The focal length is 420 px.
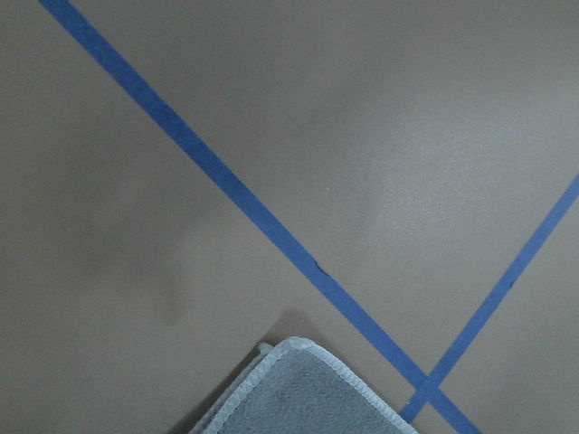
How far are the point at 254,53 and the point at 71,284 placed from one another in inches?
5.53

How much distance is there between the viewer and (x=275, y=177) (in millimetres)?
215

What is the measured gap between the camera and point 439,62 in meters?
0.24

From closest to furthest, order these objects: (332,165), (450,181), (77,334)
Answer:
(77,334) < (332,165) < (450,181)

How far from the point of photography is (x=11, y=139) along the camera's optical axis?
0.18 metres

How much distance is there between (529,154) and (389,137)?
0.319ft

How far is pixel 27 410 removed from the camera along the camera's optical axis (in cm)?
18.4

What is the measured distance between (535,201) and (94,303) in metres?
0.26

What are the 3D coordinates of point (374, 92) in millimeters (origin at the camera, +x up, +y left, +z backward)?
(69, -46, -230)

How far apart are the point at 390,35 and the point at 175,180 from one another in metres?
0.14

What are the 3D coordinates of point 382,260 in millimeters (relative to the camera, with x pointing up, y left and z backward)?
(-23, -51, -232)

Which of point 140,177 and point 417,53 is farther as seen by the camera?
point 417,53

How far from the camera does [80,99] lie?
190mm

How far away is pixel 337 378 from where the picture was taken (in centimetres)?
22.0

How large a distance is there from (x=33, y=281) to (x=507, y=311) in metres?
0.26

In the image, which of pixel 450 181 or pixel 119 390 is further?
pixel 450 181

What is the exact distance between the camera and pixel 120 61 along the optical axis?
0.639 feet

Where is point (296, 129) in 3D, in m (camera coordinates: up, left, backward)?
(0.046, -0.003, -0.218)

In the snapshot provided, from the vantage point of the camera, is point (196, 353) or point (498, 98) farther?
point (498, 98)

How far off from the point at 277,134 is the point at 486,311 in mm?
163

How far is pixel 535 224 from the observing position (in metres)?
0.26

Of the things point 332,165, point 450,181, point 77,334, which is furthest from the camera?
point 450,181

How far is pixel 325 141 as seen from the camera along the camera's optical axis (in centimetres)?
22.2
